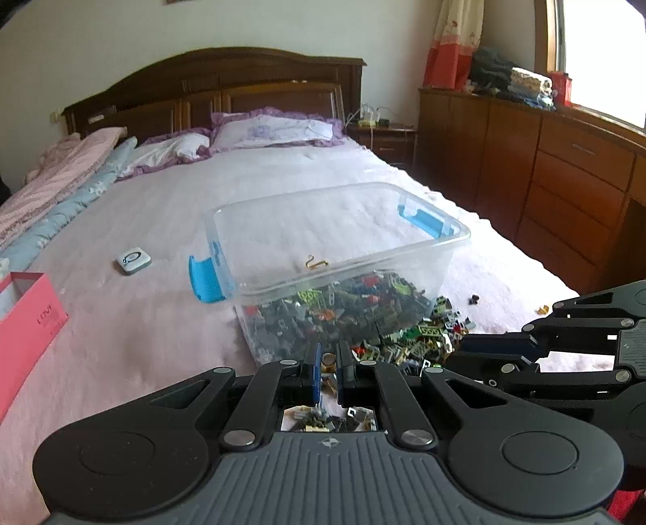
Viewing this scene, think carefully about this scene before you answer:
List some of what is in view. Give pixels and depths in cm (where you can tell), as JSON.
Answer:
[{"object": "clear plastic bin", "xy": [335, 242]}, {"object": "pink box", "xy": [28, 319]}, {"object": "pink bed cover", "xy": [133, 343], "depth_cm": 34.3}]

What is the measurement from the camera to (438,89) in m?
1.681

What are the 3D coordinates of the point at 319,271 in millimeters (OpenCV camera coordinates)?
(-9, -4, 251)

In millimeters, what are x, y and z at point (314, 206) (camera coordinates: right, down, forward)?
(-22, -97, 411)

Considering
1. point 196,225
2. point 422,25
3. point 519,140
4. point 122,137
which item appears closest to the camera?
point 196,225

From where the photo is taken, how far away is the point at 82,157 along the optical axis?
3.284 feet

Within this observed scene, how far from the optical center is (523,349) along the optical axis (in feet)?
0.479

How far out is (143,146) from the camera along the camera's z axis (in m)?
1.385

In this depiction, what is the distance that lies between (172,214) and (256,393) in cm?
79.0

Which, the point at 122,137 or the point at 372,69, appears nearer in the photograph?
the point at 122,137

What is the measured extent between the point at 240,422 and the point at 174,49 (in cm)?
216.3

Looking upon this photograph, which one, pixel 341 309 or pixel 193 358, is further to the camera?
pixel 193 358

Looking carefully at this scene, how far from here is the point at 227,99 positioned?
154.8cm

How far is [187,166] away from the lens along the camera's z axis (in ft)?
3.895

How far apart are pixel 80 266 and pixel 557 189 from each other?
1.690 metres

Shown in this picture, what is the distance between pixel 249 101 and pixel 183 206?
1190 mm

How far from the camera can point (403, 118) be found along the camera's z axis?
1959 millimetres

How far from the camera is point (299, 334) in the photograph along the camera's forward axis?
0.297 meters
